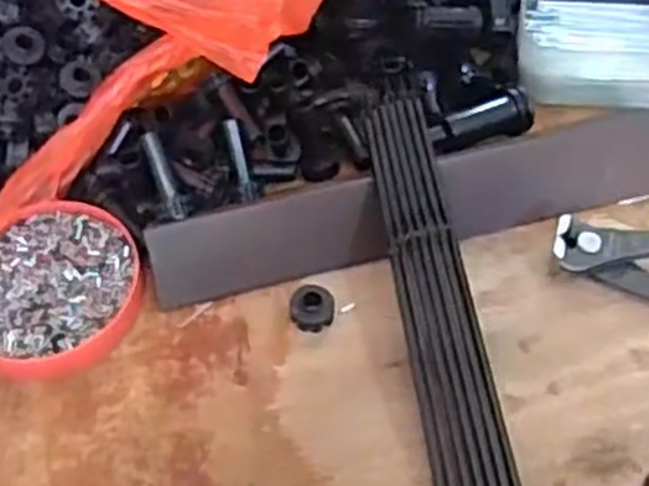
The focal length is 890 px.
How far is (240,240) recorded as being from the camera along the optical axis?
39.3cm

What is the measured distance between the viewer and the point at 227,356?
1.236 feet

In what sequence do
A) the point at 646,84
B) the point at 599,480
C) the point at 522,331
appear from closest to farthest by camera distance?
1. the point at 599,480
2. the point at 522,331
3. the point at 646,84

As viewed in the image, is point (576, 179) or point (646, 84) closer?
point (576, 179)

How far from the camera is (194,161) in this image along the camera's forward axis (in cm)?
40.6

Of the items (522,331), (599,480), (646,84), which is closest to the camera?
(599,480)

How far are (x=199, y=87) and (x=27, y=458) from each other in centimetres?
18.3

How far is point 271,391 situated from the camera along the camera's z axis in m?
0.369

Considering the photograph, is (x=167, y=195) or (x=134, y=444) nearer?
(x=134, y=444)

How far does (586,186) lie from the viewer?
40.5cm

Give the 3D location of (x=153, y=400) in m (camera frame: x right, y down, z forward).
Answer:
(-0.070, 0.065, 0.366)

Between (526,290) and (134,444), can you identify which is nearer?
(134,444)

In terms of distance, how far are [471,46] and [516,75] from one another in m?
0.028

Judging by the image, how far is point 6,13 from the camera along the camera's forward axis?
411 millimetres

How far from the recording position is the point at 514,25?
451 millimetres

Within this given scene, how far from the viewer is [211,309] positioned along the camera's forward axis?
0.389 m

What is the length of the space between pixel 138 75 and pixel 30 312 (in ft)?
0.366

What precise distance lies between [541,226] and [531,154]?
3.7 centimetres

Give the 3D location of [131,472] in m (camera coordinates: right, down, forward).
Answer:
(-0.075, 0.089, 0.348)

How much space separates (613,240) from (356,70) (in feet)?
0.485

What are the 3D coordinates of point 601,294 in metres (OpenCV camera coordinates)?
(0.121, 0.023, 0.392)

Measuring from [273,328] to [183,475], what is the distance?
7.2cm

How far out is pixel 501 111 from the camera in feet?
1.404
